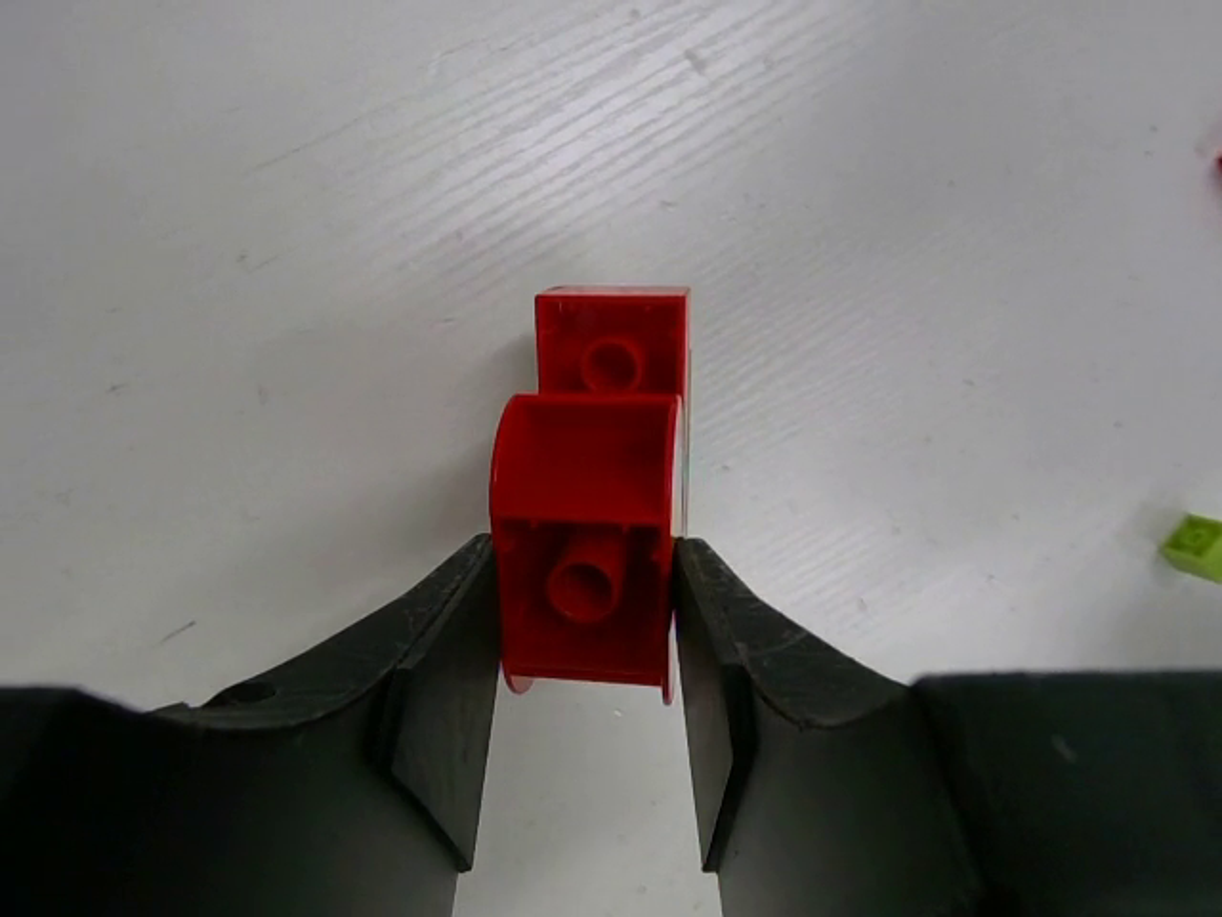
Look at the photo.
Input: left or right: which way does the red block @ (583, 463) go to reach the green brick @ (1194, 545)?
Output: right
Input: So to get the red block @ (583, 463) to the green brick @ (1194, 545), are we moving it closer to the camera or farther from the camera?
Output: farther
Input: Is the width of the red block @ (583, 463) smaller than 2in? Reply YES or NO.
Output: YES
